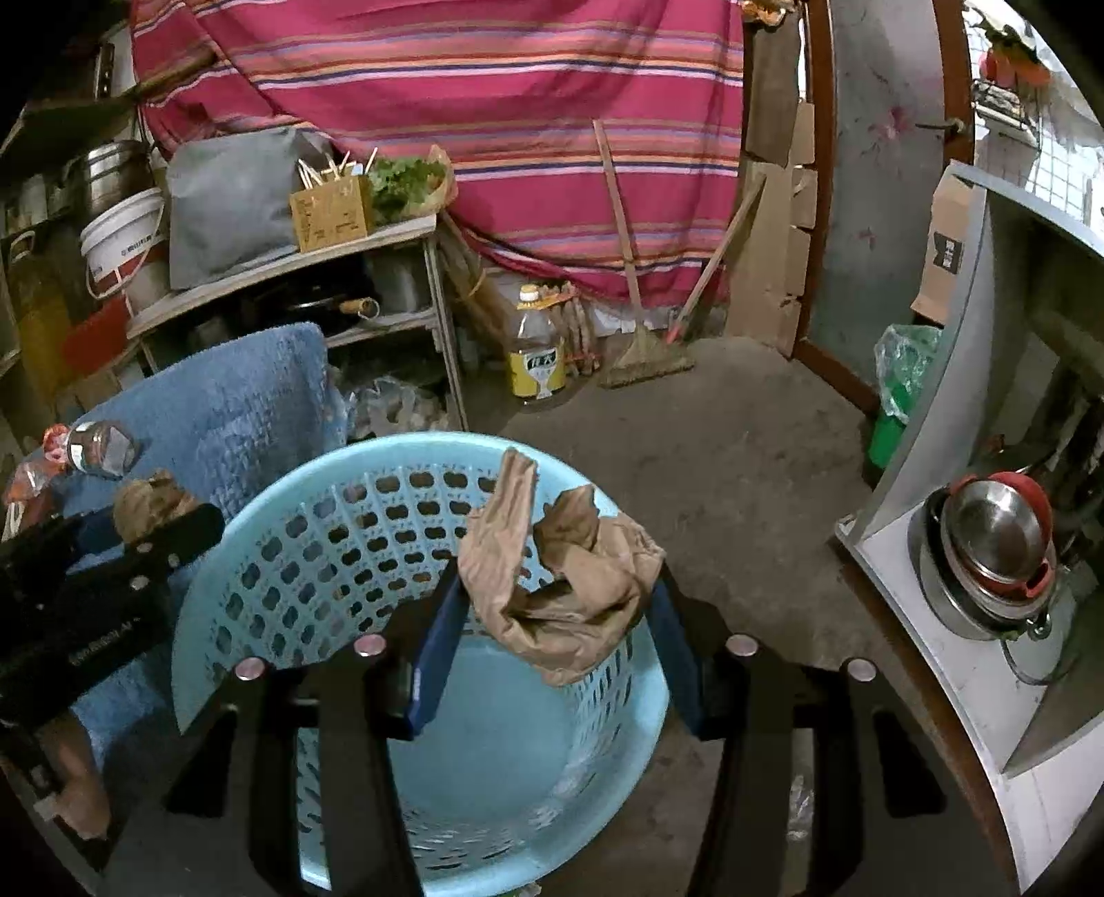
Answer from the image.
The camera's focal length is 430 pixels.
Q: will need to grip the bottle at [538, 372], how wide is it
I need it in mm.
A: I'd put it at 134 mm.
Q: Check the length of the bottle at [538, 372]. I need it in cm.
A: Somewhere around 31.9 cm.
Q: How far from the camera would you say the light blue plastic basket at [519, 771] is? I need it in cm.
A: Looks like 27.8 cm.
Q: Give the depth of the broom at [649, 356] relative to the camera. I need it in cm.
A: 128.0 cm.
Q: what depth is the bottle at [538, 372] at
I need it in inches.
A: Close to 43.1 in.
